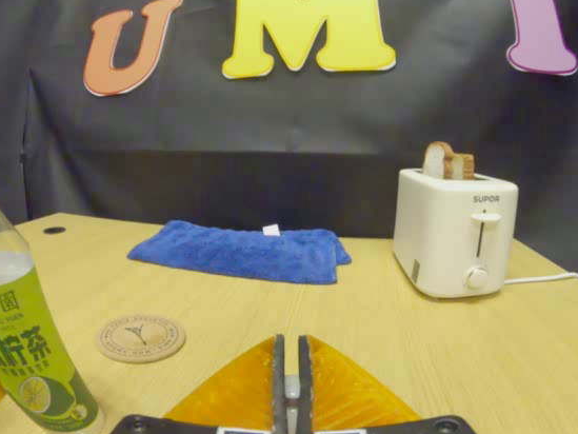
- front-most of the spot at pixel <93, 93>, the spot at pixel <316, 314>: spot at pixel <316, 314>
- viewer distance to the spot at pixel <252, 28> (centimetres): 65
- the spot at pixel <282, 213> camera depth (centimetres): 72
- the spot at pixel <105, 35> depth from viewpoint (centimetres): 78
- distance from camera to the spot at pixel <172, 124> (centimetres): 75
